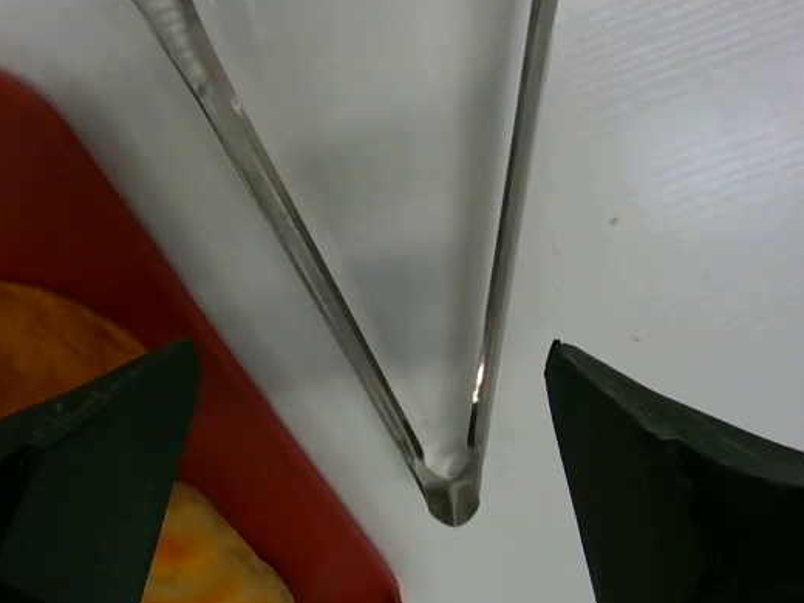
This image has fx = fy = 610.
Prompt: left shift needed to align gripper with the glossy crescent croissant at x=214, y=597?
Response: yep

Prompt: How far apart are the fingertips and the red tray at x=5, y=198?
Response: about 143 millimetres

